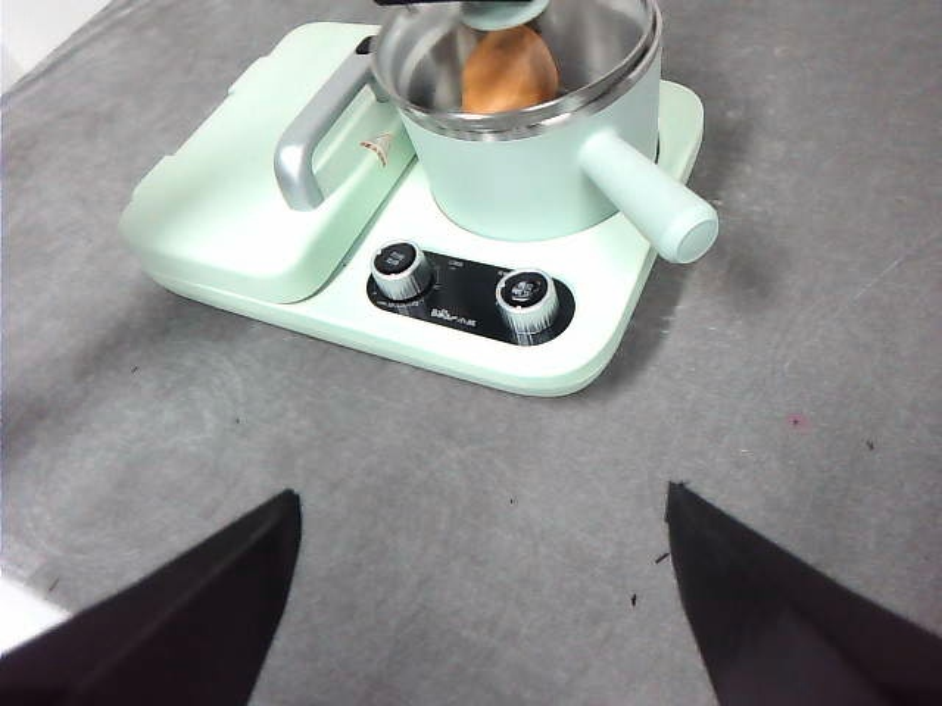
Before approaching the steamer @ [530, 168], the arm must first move 25 mm to the right and 34 mm up.
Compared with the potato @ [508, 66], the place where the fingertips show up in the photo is lower.
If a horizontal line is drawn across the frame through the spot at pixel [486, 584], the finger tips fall above it.
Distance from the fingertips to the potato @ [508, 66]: 313 mm.
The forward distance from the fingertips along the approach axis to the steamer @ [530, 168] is 265 mm.
